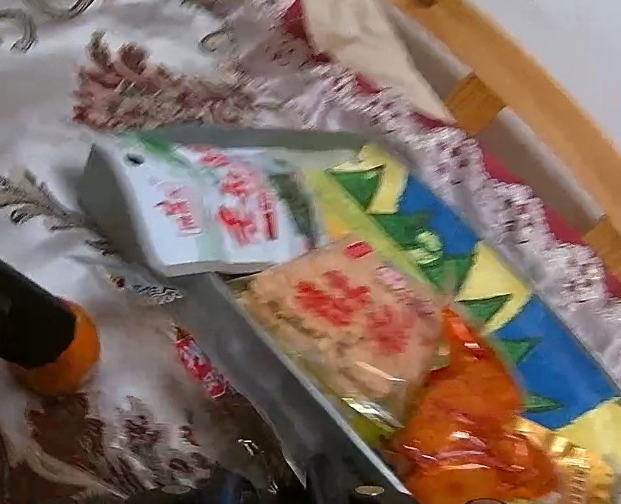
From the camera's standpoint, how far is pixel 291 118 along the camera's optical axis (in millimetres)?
443

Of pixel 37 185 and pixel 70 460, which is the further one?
pixel 37 185

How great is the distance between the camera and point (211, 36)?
442 mm

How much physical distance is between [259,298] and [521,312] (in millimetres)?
232

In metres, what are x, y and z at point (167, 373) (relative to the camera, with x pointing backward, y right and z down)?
(-0.182, -0.051, 0.042)

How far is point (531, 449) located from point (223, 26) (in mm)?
407

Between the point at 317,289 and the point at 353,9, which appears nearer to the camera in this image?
the point at 317,289

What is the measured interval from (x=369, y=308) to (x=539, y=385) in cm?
17.4

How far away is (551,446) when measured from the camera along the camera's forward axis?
0.733 feet

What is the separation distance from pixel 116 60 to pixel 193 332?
25.1cm

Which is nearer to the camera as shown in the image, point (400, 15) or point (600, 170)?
point (600, 170)

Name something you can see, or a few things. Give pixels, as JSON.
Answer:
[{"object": "clear wrapper", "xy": [259, 456]}]

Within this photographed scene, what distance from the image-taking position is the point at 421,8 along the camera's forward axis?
1.602 ft

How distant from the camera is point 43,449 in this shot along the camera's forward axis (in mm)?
130

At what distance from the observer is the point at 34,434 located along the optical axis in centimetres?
13.3

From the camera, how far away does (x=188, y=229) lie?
18.4cm

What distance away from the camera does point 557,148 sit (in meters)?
0.465

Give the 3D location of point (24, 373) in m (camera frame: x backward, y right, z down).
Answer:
(-0.143, -0.087, 0.034)
